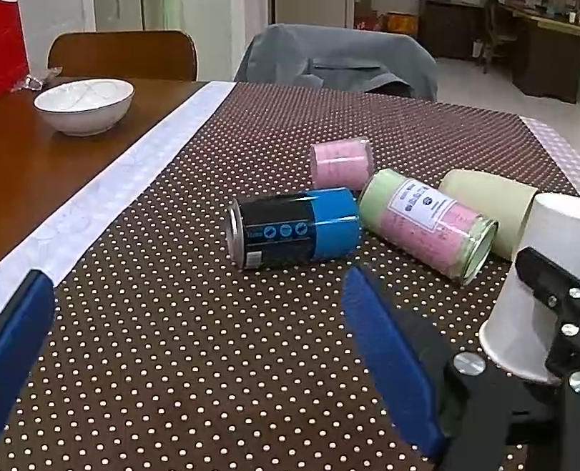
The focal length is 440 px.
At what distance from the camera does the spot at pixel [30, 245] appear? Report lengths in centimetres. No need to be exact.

40 centimetres

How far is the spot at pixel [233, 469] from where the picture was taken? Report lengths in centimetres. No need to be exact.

25 centimetres

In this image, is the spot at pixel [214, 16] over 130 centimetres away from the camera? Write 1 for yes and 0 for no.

1

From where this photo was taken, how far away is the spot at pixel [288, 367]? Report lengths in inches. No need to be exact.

13 inches

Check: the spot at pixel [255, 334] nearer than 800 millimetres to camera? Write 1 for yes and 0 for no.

1

